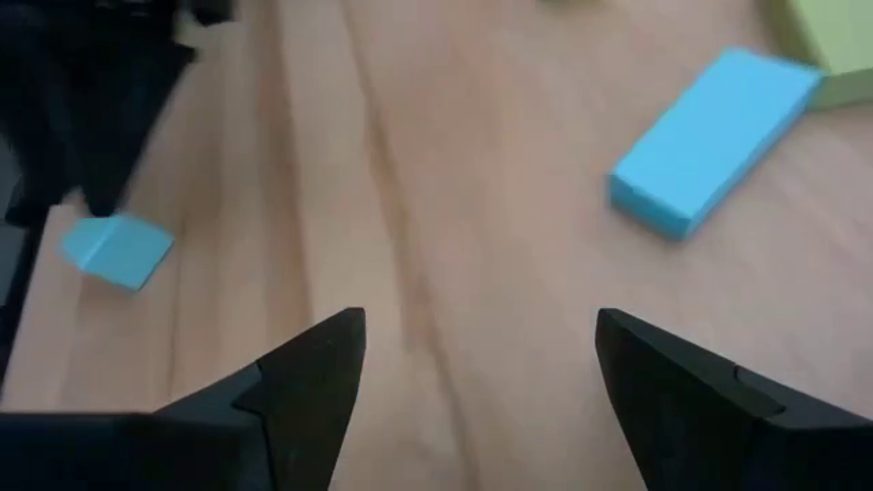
Relative to the gripper's fingertips, the green block located at (x=823, y=27) is positioned 4 inches to the right, 3 inches up and 2 inches forward.
In the pointing direction, the distance still to close between the jaws and the light blue block located at (x=741, y=107) is 2 inches.
The side of the gripper that the light blue block located at (x=741, y=107) is on is the right.
